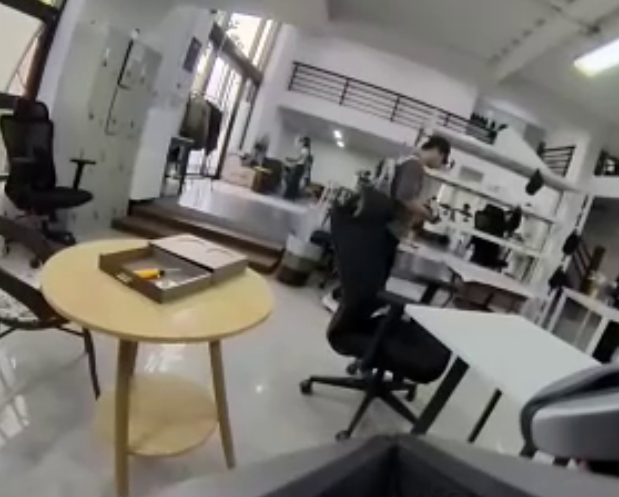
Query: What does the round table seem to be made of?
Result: The round table seems to be made of light-coloured wood.
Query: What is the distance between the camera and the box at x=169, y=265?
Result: About 3.0 ft.
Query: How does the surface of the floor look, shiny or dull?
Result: Shiny, with light reflections
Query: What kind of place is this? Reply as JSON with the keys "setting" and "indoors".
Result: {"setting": "office or workshop", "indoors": true}
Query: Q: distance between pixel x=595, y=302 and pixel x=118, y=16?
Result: About 18.5 ft.
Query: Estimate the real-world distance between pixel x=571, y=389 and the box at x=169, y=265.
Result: About 3.1 ft.
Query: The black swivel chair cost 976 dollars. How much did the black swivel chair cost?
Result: 976 dollars
